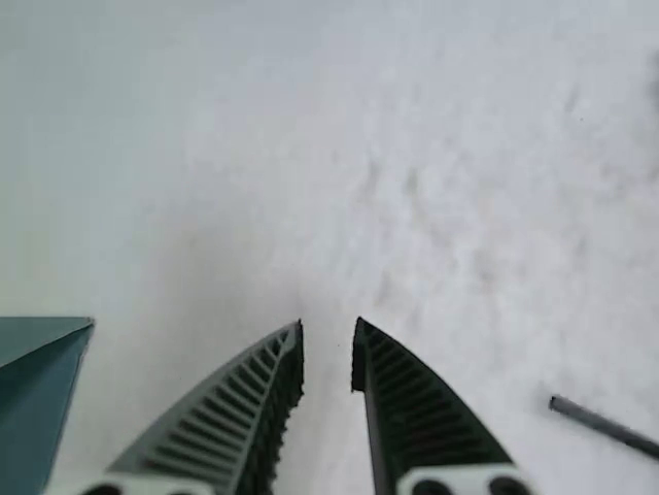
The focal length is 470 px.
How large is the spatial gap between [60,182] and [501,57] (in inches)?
8.31

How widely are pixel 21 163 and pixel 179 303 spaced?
0.411ft

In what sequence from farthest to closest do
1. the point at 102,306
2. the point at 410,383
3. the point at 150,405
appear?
the point at 102,306 > the point at 150,405 > the point at 410,383

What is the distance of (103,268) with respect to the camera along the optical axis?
0.680ft

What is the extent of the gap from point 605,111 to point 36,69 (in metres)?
0.283

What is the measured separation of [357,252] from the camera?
182mm

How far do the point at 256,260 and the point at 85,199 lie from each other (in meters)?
0.095

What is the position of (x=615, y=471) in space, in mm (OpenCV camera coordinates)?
(89, 69, 140)

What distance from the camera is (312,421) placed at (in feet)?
0.539

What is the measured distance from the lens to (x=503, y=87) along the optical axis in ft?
0.628

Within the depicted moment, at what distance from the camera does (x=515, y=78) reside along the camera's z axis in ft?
0.628

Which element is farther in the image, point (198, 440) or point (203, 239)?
point (203, 239)

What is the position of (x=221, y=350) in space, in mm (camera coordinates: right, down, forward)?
(-38, 42, 181)

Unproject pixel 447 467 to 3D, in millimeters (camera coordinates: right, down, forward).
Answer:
(21, 38, 79)

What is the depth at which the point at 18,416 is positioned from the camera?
187mm

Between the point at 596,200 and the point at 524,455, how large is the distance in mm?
91

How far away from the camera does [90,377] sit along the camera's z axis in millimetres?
190

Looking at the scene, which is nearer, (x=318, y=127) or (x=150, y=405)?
(x=150, y=405)

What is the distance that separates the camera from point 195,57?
0.779 ft

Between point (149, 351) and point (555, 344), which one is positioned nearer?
point (555, 344)

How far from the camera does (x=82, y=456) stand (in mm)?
180

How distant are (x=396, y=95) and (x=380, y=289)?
0.282 ft

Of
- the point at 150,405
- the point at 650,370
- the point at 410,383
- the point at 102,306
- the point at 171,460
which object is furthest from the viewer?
the point at 102,306
